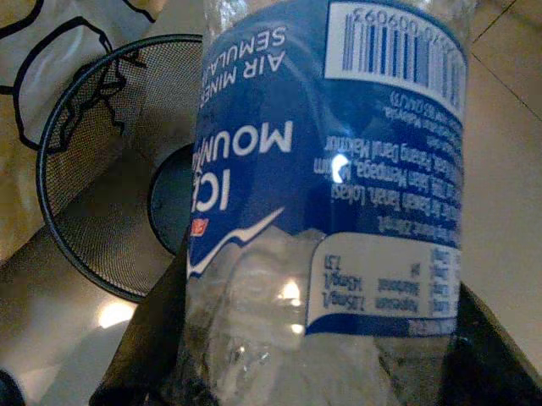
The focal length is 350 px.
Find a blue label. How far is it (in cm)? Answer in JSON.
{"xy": [332, 101], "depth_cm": 5.9}
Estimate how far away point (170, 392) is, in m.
0.06
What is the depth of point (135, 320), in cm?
6.7
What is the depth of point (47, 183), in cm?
33.4
